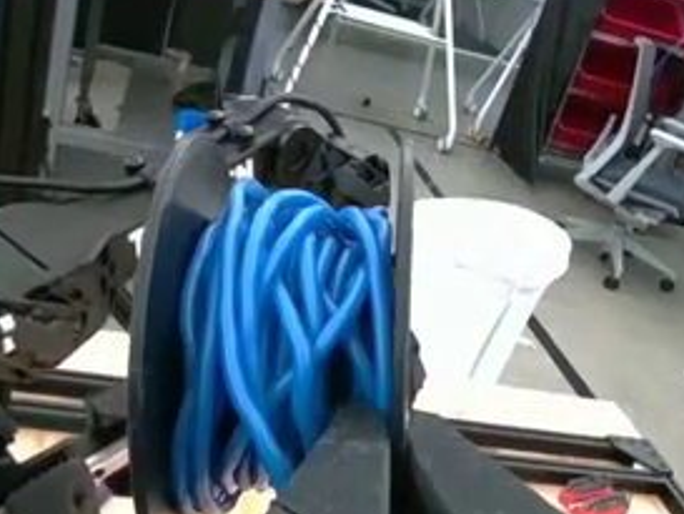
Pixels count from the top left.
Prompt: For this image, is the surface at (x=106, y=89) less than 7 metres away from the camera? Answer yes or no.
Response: yes

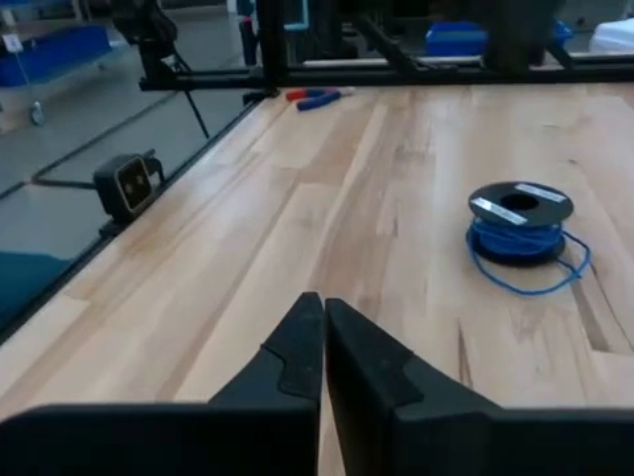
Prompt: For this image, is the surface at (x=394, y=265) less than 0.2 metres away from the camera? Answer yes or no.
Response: no

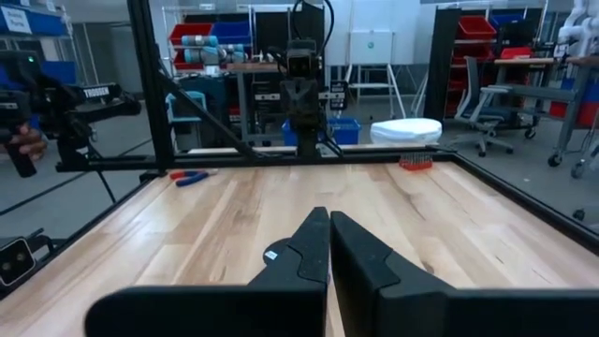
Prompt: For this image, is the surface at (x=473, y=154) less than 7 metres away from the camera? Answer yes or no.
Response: yes

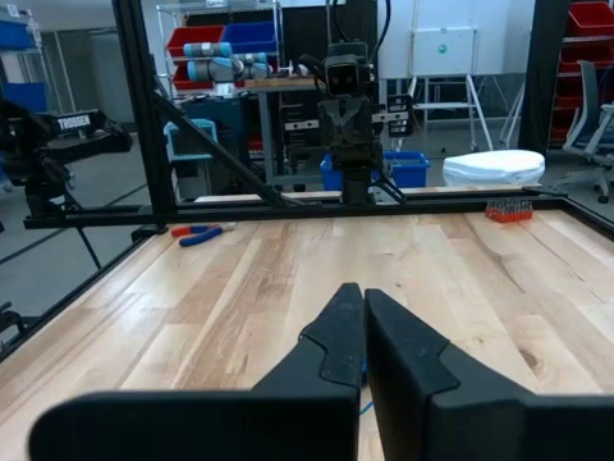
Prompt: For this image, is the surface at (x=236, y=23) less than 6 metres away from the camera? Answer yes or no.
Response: yes

